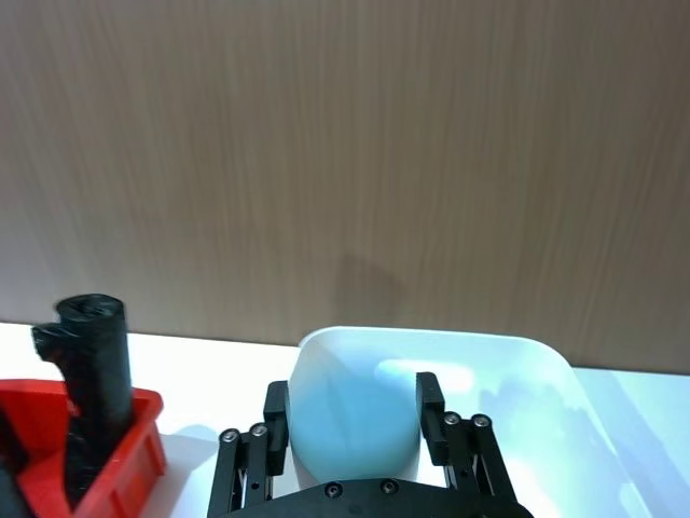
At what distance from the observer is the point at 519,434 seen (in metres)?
0.335

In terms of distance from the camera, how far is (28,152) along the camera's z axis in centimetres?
43.9

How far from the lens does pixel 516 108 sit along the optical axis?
0.350m

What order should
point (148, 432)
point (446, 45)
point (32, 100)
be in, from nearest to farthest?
point (148, 432) < point (446, 45) < point (32, 100)

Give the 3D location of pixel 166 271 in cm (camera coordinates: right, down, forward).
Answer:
(-20.1, 1.4, 48.3)

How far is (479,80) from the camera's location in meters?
0.344

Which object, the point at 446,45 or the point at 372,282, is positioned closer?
the point at 446,45

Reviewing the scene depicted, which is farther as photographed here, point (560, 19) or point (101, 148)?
point (101, 148)

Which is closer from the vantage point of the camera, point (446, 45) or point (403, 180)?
point (446, 45)

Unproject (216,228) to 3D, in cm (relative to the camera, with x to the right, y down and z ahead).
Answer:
(-13.4, -3.3, 44.7)

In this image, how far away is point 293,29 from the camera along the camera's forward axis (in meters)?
0.349

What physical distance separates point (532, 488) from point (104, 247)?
48.4 cm

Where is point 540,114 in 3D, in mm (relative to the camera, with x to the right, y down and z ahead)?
(164, -120, 349)

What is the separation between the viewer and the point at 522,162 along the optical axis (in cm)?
36.9

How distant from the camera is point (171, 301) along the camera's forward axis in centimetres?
50.2

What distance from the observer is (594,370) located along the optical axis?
452mm

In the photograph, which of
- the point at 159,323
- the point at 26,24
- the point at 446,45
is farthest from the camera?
the point at 159,323

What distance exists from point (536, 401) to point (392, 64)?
0.953ft

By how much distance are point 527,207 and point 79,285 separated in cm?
51.0

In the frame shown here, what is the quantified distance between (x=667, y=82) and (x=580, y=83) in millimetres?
63

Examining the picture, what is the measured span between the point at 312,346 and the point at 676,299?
35.8cm

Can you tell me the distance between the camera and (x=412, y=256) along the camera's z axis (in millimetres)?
427
